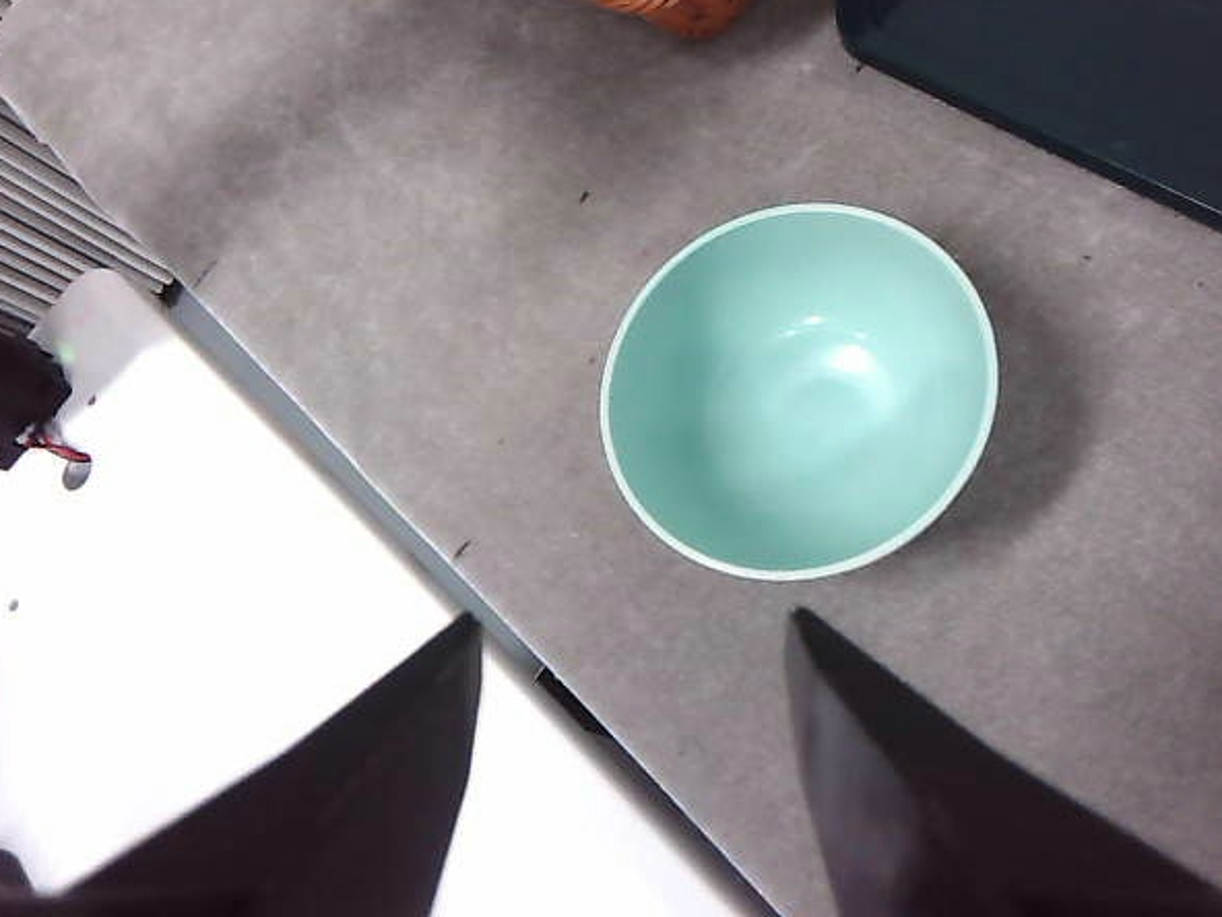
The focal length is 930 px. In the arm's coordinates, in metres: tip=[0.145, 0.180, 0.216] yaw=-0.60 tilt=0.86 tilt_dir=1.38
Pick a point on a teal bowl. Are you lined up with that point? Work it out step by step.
Teal bowl: at (799, 395)
Spot straight below the gripper: (894, 744)
Error right in the image ≈ -0.019 m
Error up in the image ≈ 0.118 m
Image right, in the arm's axes = (cos(yaw), sin(yaw)) = (cos(-0.60), sin(-0.60)) = (0.825, -0.565)
Image up, in the arm's axes = (-sin(yaw), cos(yaw)) = (0.565, 0.825)
Move = error right * image right + error up * image up = -0.019 * (0.825, -0.565) + 0.118 * (0.565, 0.825) = (0.051, 0.108) m
New position = tip + move = (0.145, 0.180) + (0.051, 0.108) = (0.196, 0.288) m
Distance to move = sqrt(0.051^2 + 0.108^2) = 0.119 m
Lined up (within 0.02 m)? 0.119 >= 0.02, so no
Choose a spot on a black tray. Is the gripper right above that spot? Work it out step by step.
Black tray: at (1115, 44)
Spot straight below the gripper: (894, 744)
Error right in the image ≈ 0.102 m
Error up in the image ≈ 0.230 m
Image right, in the arm's axes = (cos(yaw), sin(yaw)) = (cos(-0.60), sin(-0.60)) = (0.825, -0.565)
Image up, in the arm's axes = (-sin(yaw), cos(yaw)) = (0.565, 0.825)
Move = error right * image right + error up * image up = 0.102 * (0.825, -0.565) + 0.230 * (0.565, 0.825) = (0.214, 0.132) m
New position = tip + move = (0.145, 0.180) + (0.214, 0.132) = (0.359, 0.312) m
Distance to move = sqrt(0.214^2 + 0.132^2) = 0.251 m
Lined up (within 0.02 m)? 0.251 >= 0.02, so no
